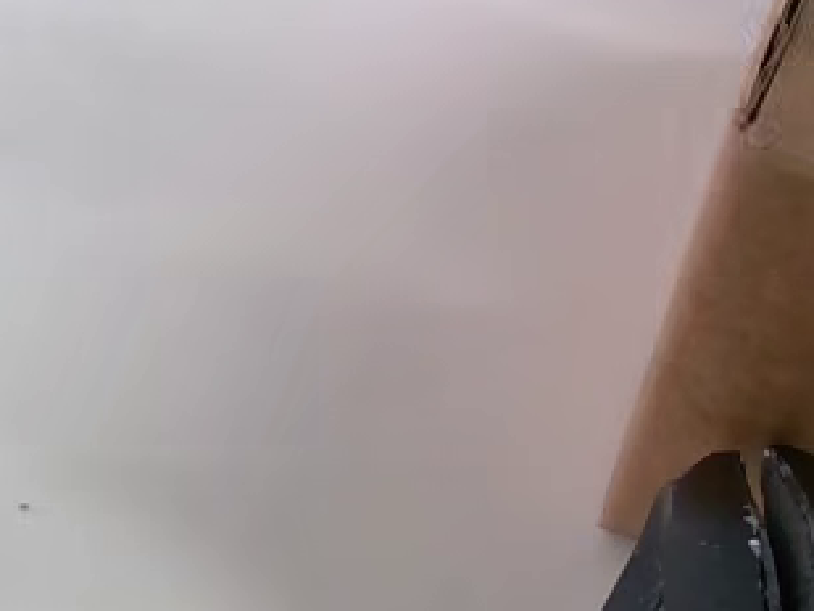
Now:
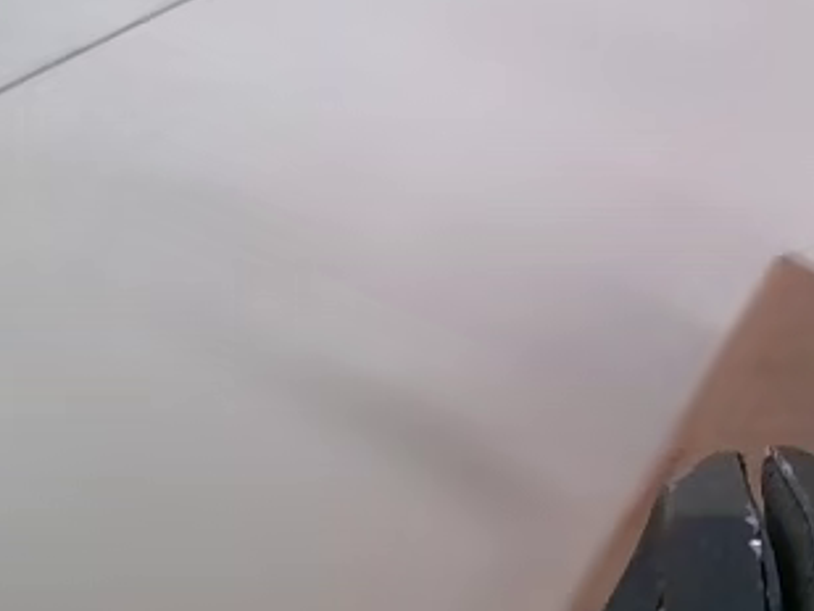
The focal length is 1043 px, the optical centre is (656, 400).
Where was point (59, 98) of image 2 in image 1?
out of view
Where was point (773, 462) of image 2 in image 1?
on the gripper
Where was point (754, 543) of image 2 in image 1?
on the gripper
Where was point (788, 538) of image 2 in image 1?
on the gripper
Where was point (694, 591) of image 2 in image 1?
on the gripper
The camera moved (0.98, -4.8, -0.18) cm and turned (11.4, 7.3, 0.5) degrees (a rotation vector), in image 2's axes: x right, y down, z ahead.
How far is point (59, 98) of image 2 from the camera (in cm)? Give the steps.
Same point in image 1: out of view, so can't triangulate
Estimated depth: about 24.0 cm
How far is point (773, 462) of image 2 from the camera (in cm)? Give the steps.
Same point in image 1: it moves with the camera, so can't triangulate
Estimated depth: about 8.6 cm
